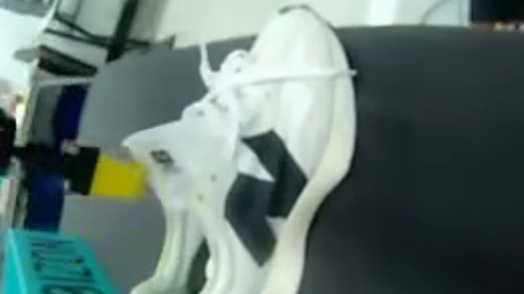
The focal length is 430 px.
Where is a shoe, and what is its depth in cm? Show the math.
Position in the image: (254, 156)
Endpoints: (141, 131), (320, 202)
Span in the image = sqrt((320 - 141)**2 + (202 - 131)**2) = 193 px
Actual span ~ 14.8 cm
Distance from the camera = focal length * actual span / span in the image = 430 * 14.8 / 193 = 33.0 cm
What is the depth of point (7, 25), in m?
2.553
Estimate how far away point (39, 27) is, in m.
2.668
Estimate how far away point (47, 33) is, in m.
2.667
